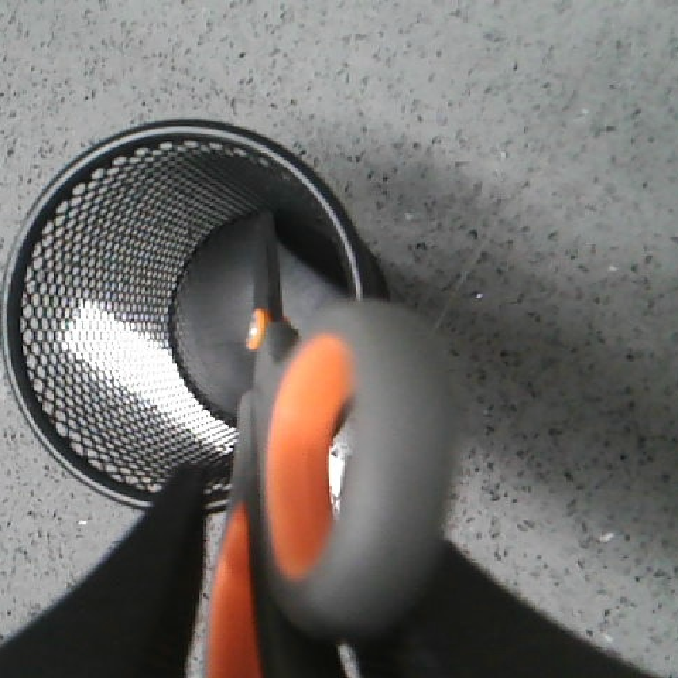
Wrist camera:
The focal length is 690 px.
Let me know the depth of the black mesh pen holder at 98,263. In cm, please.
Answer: 20.7 centimeters
